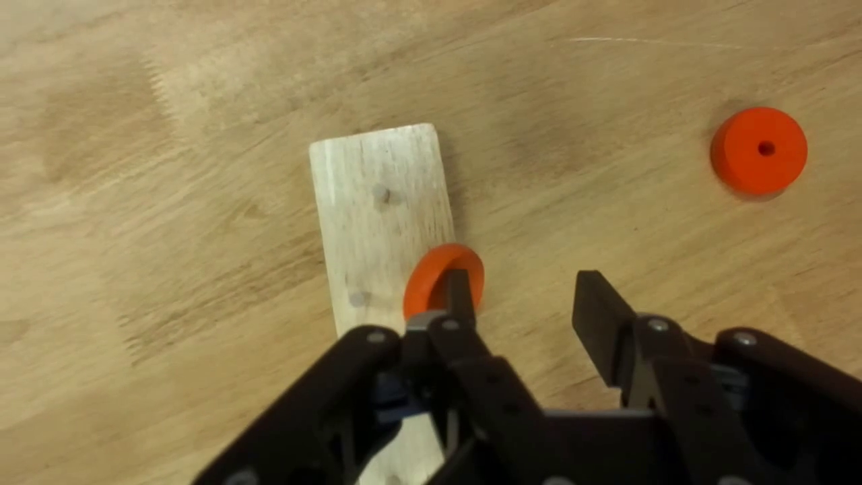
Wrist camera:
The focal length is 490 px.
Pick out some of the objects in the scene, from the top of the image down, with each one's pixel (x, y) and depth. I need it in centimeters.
1. orange wheel: [758, 151], 21.0 cm
2. orange wheel: [425, 290], 18.0 cm

